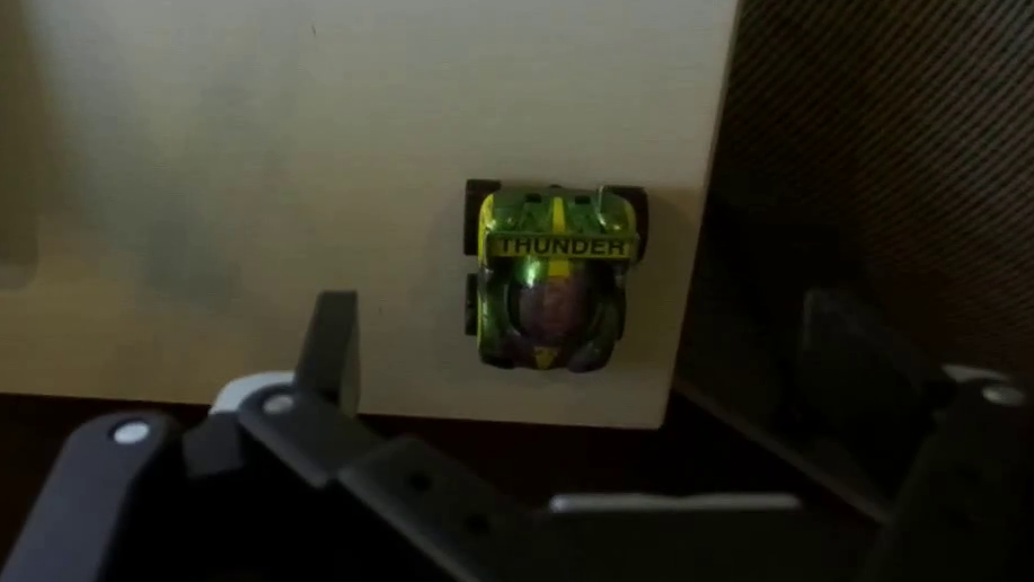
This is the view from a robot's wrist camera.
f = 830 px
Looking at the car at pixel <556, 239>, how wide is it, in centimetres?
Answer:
5.4 centimetres
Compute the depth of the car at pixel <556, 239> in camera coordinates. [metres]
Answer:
0.272 metres
